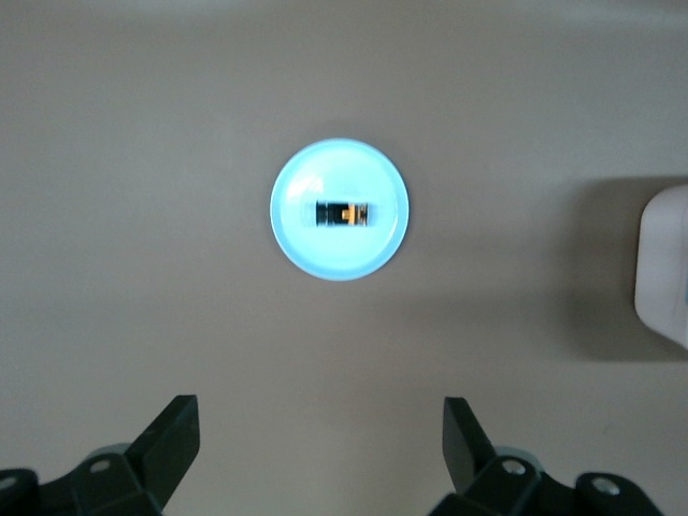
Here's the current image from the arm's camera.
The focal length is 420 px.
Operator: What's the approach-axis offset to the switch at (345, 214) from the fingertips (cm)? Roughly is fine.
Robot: Still 39 cm.
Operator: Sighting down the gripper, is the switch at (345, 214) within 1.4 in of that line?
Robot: no
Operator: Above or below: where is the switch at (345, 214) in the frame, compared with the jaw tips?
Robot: The switch at (345, 214) appears above the jaw tips in the frame.
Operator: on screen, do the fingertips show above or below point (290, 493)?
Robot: The fingertips appear above point (290, 493) in the photo.
